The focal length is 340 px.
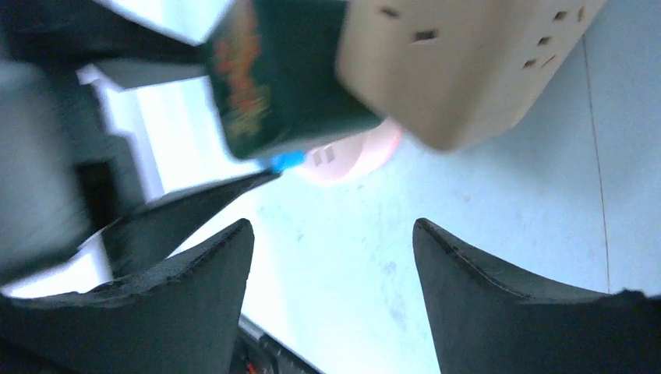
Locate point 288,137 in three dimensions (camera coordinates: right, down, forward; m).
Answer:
(-0.016, -0.017, 0.117)

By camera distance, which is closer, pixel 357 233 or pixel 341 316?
pixel 357 233

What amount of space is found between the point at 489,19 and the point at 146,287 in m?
0.100

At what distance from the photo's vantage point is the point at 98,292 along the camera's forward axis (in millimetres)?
76

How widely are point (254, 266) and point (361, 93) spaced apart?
32.5 cm

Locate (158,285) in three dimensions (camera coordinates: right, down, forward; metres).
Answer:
(-0.042, 0.023, 0.079)

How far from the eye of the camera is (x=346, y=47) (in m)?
0.112

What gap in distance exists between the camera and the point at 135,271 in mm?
118

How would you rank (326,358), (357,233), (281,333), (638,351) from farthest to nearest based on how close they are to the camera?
1. (281,333)
2. (326,358)
3. (357,233)
4. (638,351)

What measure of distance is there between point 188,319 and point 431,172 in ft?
0.443

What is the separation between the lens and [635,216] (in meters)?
0.118

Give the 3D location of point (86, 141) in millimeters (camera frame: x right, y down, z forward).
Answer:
(-94, -17, 126)

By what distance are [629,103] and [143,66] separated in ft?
0.642

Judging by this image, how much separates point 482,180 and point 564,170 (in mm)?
34

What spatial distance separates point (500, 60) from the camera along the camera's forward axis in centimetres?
8.0

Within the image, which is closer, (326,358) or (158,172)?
(326,358)

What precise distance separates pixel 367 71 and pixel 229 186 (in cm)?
10.0

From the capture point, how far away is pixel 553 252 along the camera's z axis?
14.2 cm

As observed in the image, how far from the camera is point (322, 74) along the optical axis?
11.8cm

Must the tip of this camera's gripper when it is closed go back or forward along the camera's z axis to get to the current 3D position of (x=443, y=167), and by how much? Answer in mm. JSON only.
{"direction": "forward", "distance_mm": 23}

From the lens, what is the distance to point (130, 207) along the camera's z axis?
0.158m

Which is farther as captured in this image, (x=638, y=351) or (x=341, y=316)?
(x=341, y=316)

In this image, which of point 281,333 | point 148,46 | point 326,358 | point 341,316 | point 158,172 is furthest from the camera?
point 158,172

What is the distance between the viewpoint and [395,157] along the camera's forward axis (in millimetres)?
194

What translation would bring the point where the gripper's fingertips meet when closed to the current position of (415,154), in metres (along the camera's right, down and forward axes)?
(0.045, -0.036, 0.034)

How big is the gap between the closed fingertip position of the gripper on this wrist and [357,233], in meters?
0.092

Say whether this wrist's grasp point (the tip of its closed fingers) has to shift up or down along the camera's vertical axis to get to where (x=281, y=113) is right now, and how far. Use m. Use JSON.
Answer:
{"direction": "up", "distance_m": 0.043}
